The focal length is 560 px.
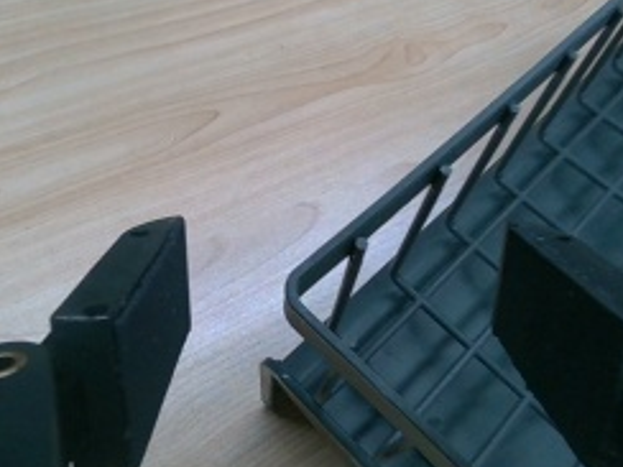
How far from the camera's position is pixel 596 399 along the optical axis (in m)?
0.076

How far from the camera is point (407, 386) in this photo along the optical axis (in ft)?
0.654

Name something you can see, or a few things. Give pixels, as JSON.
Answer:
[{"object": "basket", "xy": [611, 187]}]

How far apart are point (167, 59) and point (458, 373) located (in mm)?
194

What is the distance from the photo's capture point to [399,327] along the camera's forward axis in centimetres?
20.8

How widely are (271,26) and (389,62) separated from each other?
63 mm

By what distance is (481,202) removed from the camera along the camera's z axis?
0.241 metres

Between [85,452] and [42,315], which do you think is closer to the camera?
[85,452]

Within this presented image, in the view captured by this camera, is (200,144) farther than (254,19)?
No

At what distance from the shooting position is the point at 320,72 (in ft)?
0.889

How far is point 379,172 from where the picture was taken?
0.246m

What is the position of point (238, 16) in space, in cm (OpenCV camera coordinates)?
(-3.8, -11.3, 28.4)

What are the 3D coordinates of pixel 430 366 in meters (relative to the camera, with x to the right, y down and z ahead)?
(0.043, 0.048, 0.204)

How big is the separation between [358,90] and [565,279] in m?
0.201

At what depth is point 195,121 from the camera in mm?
250

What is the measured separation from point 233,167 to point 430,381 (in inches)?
4.68

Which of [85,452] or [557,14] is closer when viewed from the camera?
[85,452]

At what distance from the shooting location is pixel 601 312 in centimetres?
7.5
